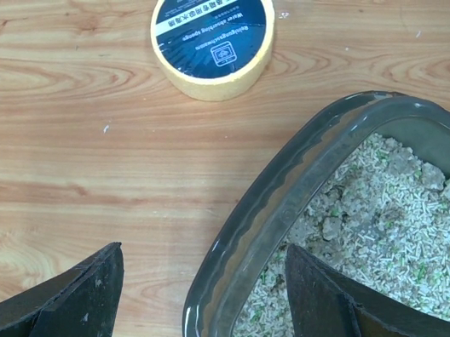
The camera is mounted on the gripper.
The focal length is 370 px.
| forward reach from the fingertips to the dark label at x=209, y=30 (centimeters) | 23 |
